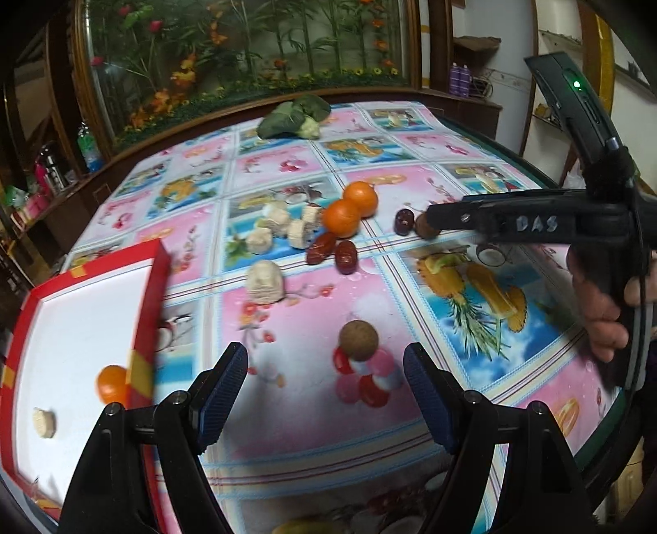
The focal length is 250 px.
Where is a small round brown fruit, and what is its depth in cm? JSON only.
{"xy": [359, 338], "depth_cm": 13.1}
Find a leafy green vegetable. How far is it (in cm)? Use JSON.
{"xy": [313, 104], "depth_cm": 38.9}
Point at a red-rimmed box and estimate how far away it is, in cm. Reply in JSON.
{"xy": [115, 327], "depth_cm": 15.8}
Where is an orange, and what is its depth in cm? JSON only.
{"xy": [361, 193], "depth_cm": 20.7}
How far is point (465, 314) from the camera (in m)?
0.151
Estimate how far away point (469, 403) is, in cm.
6.5
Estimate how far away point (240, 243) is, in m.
0.220
